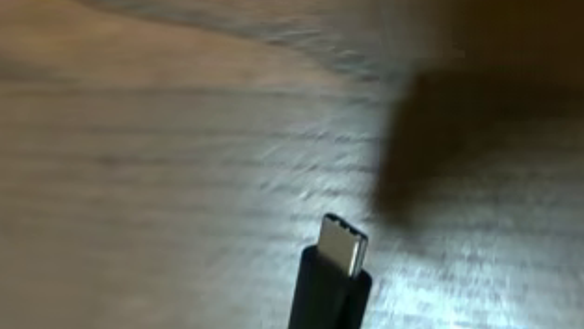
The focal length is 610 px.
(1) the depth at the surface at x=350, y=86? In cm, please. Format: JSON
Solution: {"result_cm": 11.1}
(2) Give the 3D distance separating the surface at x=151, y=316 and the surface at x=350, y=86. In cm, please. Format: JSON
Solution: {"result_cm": 7.6}
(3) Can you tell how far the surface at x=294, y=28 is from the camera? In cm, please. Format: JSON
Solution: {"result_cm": 11.1}
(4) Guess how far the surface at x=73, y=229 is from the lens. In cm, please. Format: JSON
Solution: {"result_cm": 14.4}
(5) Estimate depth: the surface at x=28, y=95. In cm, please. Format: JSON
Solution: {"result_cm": 13.5}
